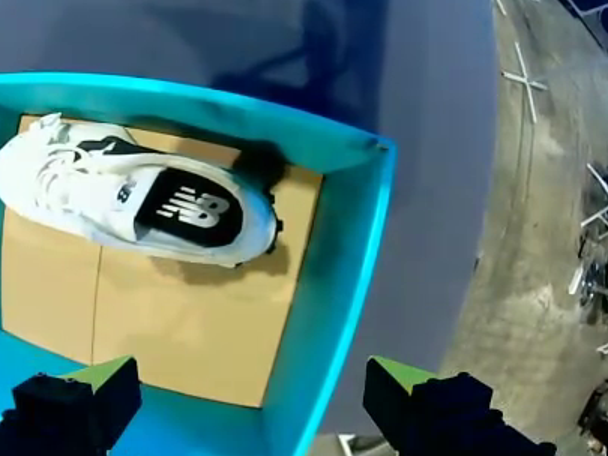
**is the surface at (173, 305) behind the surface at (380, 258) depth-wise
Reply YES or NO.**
NO

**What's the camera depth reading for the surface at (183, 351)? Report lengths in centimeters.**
30.9 cm

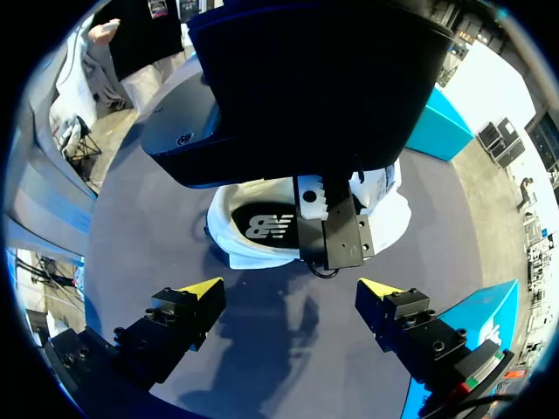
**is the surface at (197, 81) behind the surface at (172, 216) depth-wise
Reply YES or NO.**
NO

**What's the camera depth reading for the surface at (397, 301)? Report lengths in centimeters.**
6.7 cm

